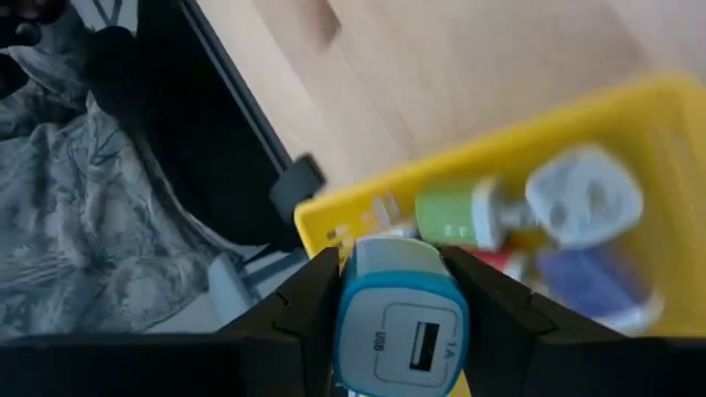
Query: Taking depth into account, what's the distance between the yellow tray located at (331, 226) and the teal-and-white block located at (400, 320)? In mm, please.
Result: 114 millimetres.
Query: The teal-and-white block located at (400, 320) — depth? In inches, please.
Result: 3.0 inches.
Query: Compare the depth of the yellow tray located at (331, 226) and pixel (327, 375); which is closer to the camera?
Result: Pixel (327, 375).
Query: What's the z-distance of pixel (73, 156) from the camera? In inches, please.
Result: 21.2 inches.
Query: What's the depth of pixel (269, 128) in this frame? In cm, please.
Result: 27.0 centimetres.
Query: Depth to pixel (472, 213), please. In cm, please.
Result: 14.9 centimetres.
